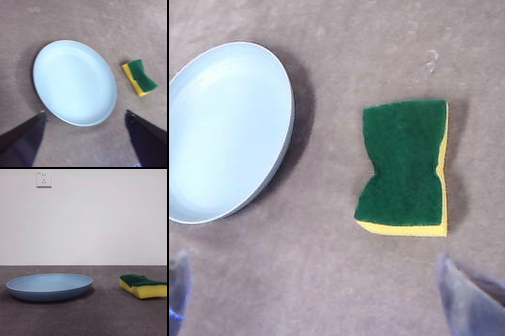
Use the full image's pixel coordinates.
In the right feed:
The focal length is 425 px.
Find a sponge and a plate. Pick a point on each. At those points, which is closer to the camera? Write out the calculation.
Sponge: pixel (405, 168), depth: about 32.0 cm
Plate: pixel (218, 131), depth: about 46.7 cm
Compare the depths: 32.0 < 46.7
Closer: sponge
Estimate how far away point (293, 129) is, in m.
0.42
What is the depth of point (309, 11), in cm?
45.9
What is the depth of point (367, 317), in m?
0.09
